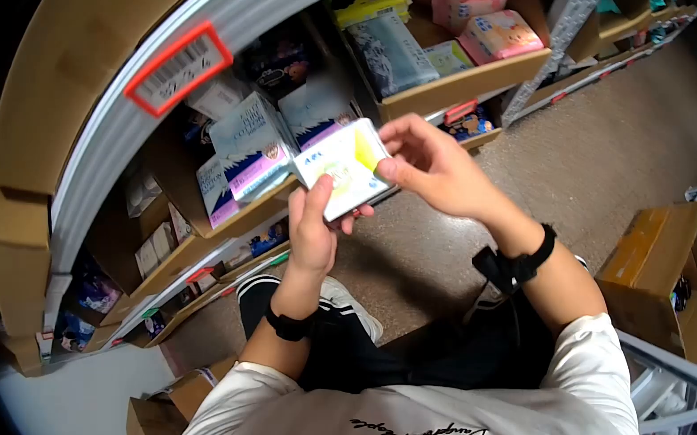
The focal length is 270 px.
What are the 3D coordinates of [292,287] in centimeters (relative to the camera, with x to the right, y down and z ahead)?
(-6.6, 8.1, 30.7)

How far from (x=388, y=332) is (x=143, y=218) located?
84.3 cm

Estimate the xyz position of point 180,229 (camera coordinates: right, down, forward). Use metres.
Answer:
(-0.325, 0.022, 0.453)

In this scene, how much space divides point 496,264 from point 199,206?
18.16 inches

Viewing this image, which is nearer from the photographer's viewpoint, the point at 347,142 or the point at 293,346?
the point at 347,142

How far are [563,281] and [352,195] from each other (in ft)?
0.847

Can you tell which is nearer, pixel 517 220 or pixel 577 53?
pixel 517 220

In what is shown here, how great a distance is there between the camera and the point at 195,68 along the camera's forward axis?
135 mm

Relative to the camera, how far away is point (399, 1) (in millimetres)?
333

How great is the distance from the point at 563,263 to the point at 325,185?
27.5 cm

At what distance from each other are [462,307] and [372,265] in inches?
13.41

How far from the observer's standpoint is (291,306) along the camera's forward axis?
1.043 feet

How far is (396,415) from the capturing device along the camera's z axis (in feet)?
0.788

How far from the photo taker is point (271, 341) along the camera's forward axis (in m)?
0.326

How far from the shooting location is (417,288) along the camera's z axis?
2.848 feet

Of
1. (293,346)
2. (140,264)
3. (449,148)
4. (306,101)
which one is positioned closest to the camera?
(449,148)

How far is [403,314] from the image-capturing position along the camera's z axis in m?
0.882

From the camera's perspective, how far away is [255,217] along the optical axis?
47.6cm

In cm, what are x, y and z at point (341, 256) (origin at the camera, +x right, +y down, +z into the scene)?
(-2.4, 13.6, 96.2)

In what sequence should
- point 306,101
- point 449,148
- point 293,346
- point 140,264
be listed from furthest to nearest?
point 140,264, point 306,101, point 293,346, point 449,148

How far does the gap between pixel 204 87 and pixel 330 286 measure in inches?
29.29

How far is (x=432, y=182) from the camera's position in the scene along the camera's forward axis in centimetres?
24.5
